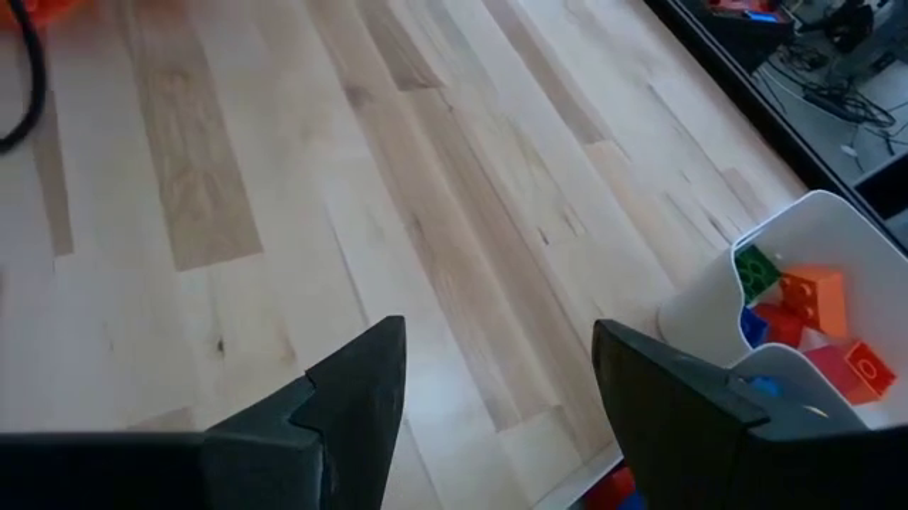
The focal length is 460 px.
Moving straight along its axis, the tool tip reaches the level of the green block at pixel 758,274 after 21.3 cm.
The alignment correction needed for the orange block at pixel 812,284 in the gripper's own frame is 22.9 cm right and 7.1 cm down.
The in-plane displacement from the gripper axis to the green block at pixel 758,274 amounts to 20.5 cm right and 7.2 cm down.
